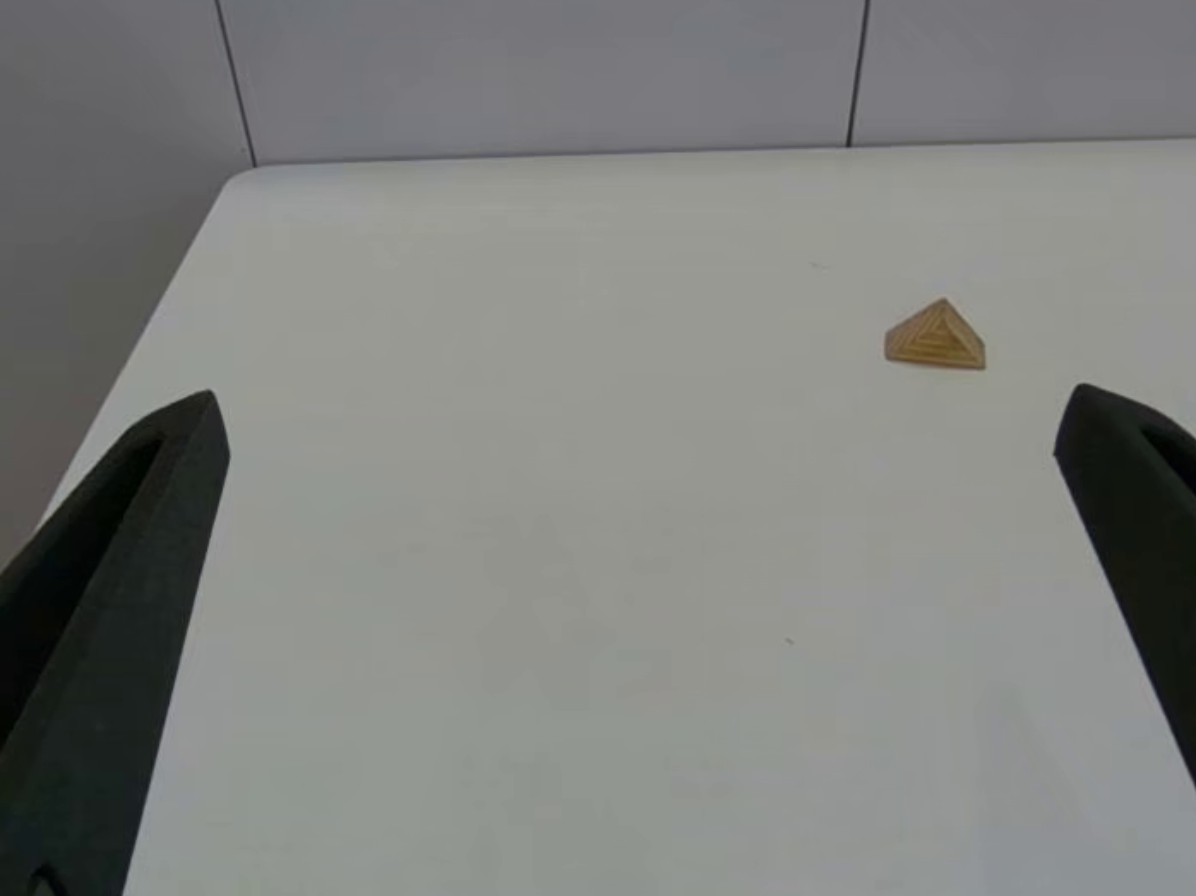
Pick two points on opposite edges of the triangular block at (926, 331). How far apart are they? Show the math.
Real size ≈ 4.1 cm
Opposite edges: (892, 329), (978, 334)
Apparent size = √((978 - 892)² + (334 - 329)²) = 86 px
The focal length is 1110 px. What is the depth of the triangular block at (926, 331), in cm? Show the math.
Depth = focal length · real size / apparent size = 1110 · 4.1 / 86 = 52.9 cm
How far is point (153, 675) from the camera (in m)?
0.095
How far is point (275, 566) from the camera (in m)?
0.448
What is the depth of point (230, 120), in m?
0.715
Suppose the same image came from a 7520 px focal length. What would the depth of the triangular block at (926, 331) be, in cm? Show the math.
Depth = focal length · real size / apparent size = 7520 · 4.1 / 86 = 358.5 cm
